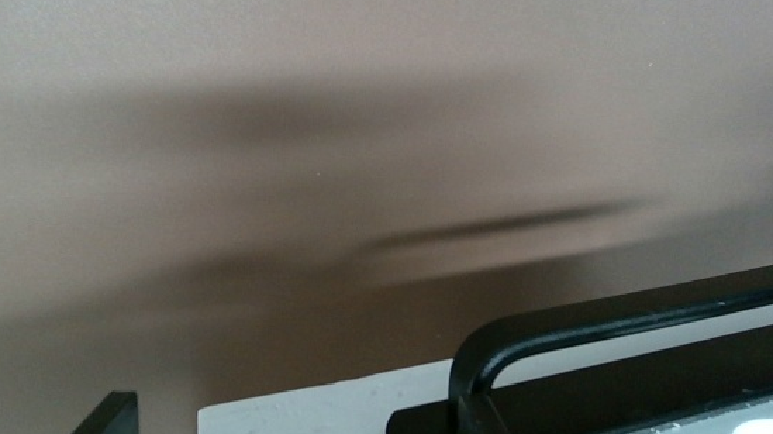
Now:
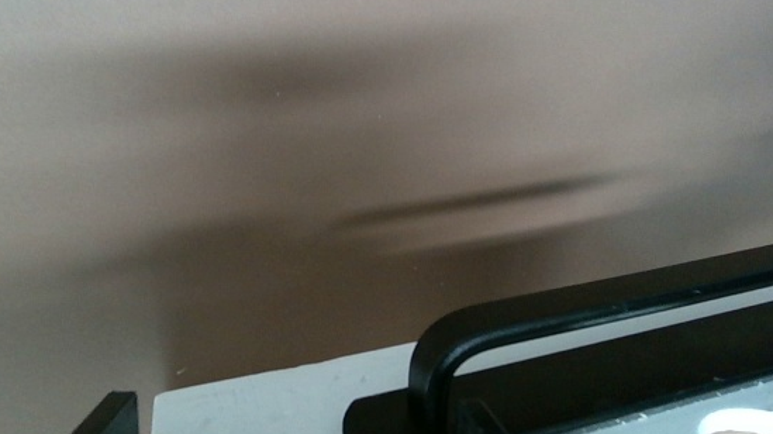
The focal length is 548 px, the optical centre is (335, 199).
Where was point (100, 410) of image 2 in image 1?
on the gripper
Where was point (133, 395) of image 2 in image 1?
on the gripper
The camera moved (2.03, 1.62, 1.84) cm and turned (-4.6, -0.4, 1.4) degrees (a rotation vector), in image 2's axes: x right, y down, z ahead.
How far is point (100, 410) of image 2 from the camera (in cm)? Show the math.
Match in image 1: it moves with the camera, so can't triangulate
Depth by eye ≈ 13.6 cm
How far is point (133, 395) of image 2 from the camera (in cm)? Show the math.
Match in image 1: it moves with the camera, so can't triangulate
Depth by eye ≈ 14.8 cm
